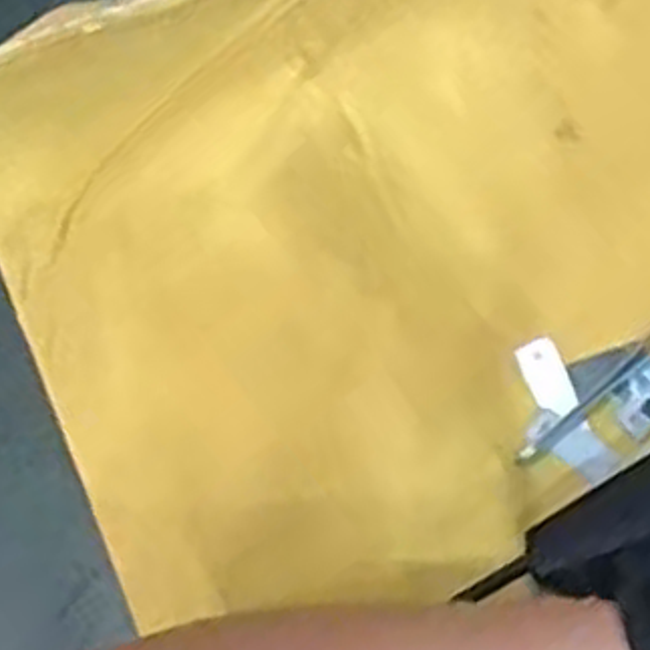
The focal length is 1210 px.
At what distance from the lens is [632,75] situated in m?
0.410

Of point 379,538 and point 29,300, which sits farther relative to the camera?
point 29,300

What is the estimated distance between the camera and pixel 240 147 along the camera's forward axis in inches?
16.53

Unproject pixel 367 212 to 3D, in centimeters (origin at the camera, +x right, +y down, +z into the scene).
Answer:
(1.4, -3.8, 40.9)

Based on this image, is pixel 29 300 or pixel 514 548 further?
pixel 29 300

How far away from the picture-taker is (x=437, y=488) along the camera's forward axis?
0.393m

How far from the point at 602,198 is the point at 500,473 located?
0.100 m

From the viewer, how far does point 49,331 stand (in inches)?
16.91

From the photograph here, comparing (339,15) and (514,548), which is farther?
(339,15)

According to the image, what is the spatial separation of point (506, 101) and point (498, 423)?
111 millimetres

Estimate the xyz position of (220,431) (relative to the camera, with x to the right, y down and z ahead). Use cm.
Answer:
(-3.4, 3.4, 40.6)

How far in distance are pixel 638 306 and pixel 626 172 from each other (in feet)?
0.154

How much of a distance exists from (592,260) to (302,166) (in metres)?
0.104

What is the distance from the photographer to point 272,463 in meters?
0.401

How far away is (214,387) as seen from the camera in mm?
411

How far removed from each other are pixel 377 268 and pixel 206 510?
96 mm

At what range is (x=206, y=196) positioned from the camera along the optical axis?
1.382 ft

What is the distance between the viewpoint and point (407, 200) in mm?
410

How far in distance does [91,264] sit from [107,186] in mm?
28

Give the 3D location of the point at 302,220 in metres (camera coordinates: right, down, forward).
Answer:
(-0.008, -0.036, 0.413)

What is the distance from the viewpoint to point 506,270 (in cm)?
40.6
